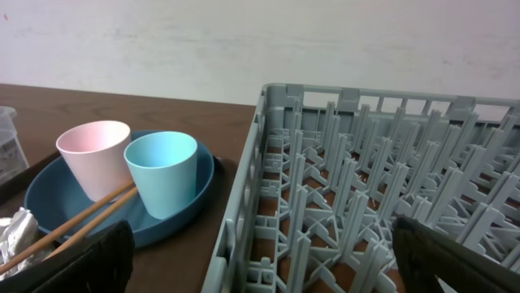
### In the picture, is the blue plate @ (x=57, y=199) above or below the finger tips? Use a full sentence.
In the picture, the blue plate @ (x=57, y=199) is above the finger tips.

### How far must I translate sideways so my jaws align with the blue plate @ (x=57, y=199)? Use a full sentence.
The lateral move that lines the hand up with the blue plate is 23.6 cm left.

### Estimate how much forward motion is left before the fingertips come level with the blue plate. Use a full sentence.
The remaining forward travel before the fingers are even with the blue plate is 17.8 cm.

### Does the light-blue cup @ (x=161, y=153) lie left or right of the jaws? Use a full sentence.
Measured against the claw, the light-blue cup lies left.

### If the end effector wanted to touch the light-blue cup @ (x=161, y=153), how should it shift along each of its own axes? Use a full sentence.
Measured from the fingertips in gripper coordinates, the light-blue cup @ (x=161, y=153) lies 11.6 cm left, 6.8 cm down and 20.9 cm forward.

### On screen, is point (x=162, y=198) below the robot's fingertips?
No.

